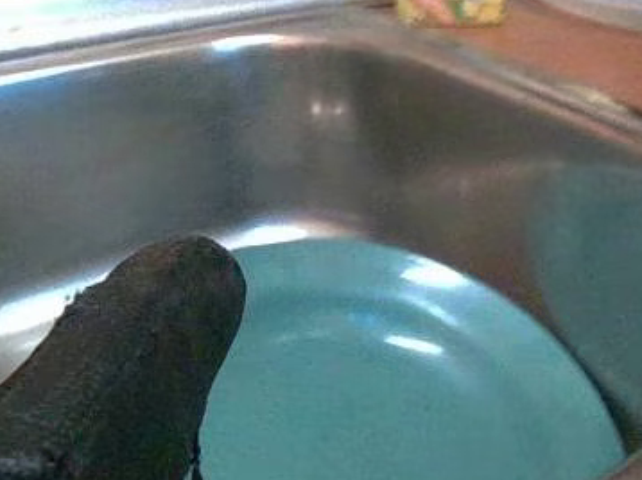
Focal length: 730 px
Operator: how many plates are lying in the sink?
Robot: there's one plate in the sink.
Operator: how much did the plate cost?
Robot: can't tell from the photo.
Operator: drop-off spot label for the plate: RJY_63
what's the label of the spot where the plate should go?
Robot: RJY_63
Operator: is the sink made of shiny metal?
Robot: yes, the sink looks like shiny metal.
Operator: please estimate depth for point (443, 58)
Use mm. No need to be exact.
Robot: roughly 403 millimeters
